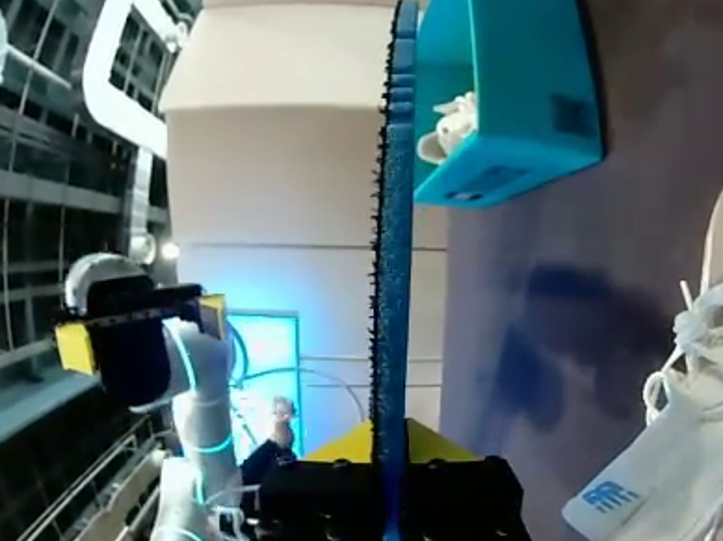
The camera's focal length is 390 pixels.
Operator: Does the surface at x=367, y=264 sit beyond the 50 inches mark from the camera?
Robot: yes
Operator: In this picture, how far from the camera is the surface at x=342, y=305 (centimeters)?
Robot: approximately 200.5 centimeters
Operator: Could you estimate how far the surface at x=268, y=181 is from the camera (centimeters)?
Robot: approximately 176.1 centimeters
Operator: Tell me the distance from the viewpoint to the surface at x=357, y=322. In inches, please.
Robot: approximately 79.4 inches
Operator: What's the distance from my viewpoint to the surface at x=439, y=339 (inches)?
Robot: approximately 78.6 inches
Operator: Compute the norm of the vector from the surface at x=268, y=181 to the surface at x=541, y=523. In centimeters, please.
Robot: approximately 169.5 centimeters
